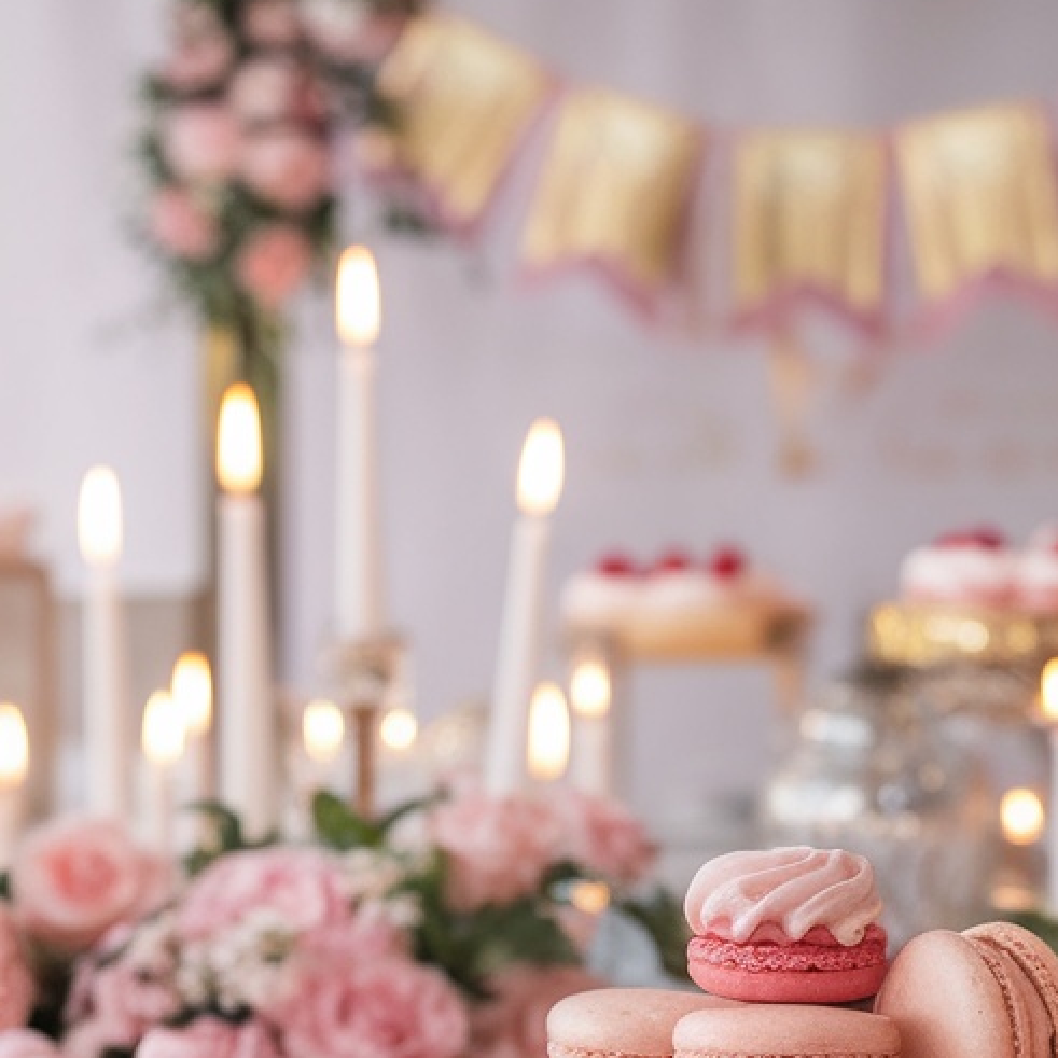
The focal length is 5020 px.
the rose bouquet seen at (371, 987) distance from lens (feet) ... 4.5
